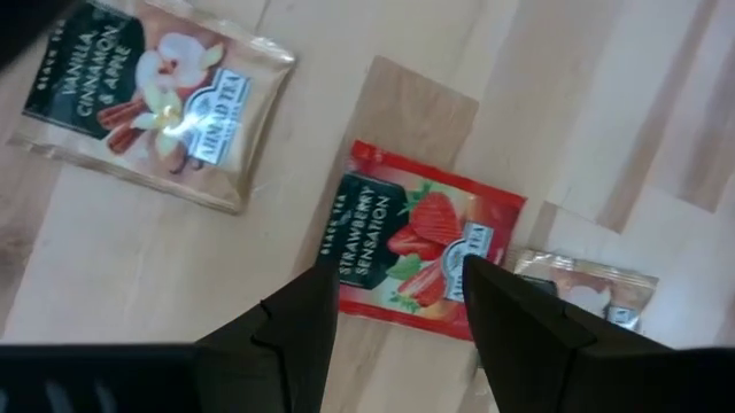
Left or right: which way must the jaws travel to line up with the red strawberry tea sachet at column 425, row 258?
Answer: right
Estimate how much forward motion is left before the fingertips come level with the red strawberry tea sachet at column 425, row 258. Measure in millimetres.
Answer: 37 millimetres
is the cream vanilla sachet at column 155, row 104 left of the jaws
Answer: yes
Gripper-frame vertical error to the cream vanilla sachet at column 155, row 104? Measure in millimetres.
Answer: up by 46 millimetres
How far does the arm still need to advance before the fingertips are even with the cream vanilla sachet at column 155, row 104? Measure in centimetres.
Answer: 3.3 centimetres
